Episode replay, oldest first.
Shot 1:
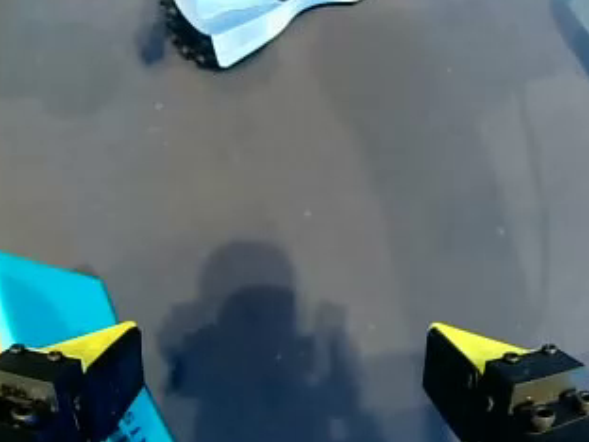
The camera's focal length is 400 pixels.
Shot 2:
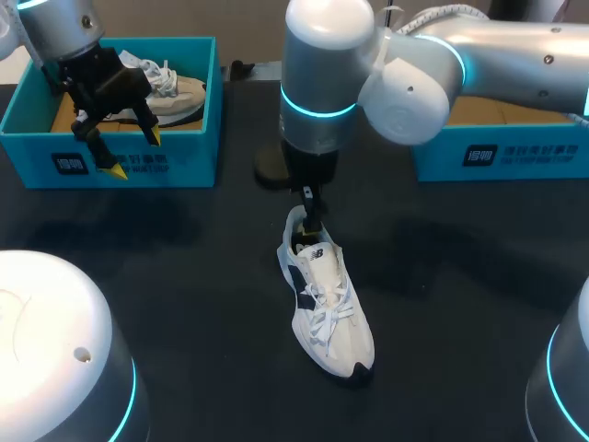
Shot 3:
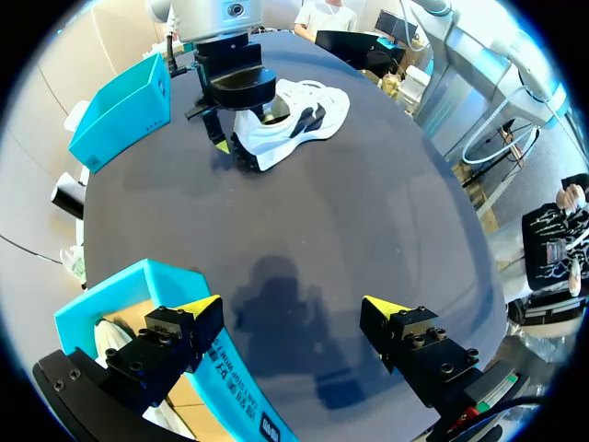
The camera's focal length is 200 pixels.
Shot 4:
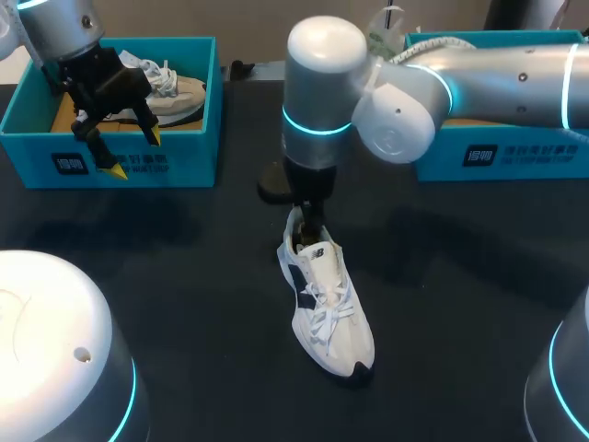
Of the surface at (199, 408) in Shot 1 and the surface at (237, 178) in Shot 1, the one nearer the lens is the surface at (199, 408) in Shot 1.
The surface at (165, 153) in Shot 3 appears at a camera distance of 35 centimetres.
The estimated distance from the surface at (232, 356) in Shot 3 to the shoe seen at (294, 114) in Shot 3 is 38 centimetres.
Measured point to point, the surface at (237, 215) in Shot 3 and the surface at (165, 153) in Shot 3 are 25 centimetres apart.
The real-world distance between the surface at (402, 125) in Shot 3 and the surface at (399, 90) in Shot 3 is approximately 171 centimetres.
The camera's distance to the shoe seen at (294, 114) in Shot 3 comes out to 29 centimetres.
